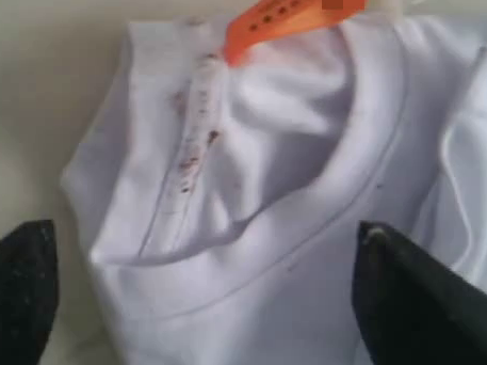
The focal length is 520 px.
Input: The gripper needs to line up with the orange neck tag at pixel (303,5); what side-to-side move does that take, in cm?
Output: right: 2.7 cm
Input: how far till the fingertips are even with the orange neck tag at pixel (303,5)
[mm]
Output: 52 mm
